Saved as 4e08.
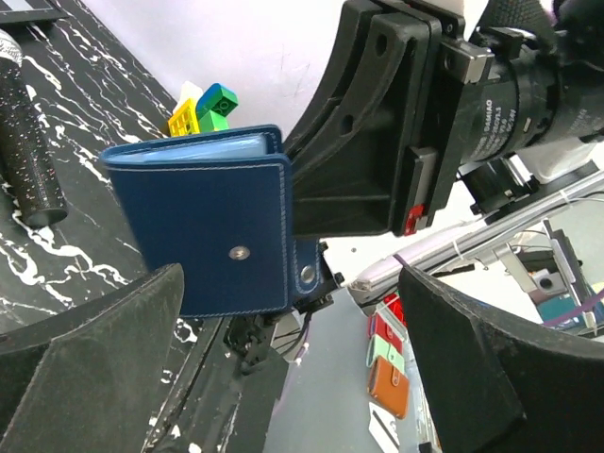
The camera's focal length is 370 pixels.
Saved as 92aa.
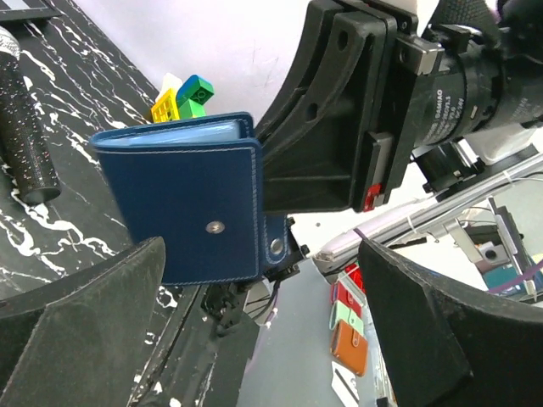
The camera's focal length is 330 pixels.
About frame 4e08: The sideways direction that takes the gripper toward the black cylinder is left.
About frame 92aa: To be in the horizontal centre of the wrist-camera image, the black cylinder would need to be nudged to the right.
